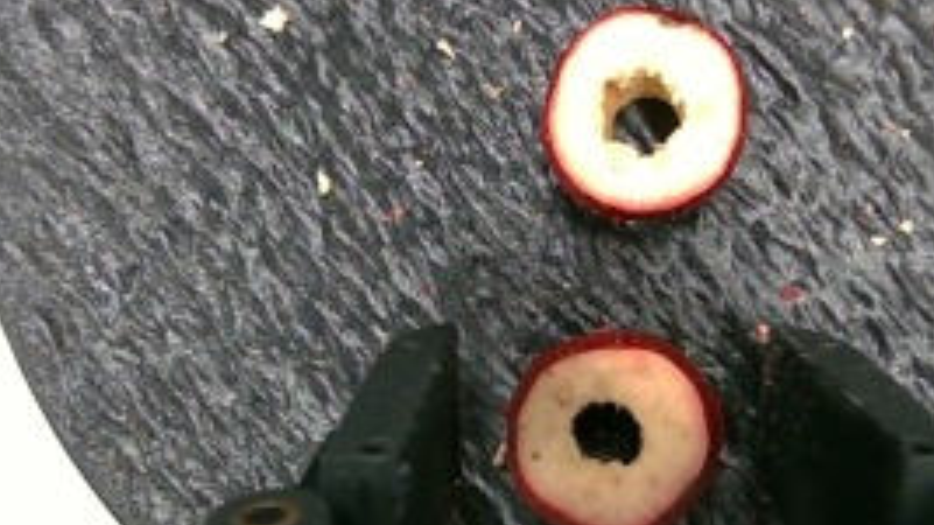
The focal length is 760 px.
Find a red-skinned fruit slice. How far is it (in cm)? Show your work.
Position in the image: (613, 407)
Edges: (518, 388), (709, 484)
Apparent span = √((709 − 518)² + (484 − 388)²) = 214 px
Real span ≈ 2.9 cm
Depth = focal length × real span / apparent span = 760 × 2.9 / 214 = 10.3 cm
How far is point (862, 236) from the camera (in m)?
0.115
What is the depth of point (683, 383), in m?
0.102
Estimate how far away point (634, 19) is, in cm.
10.1
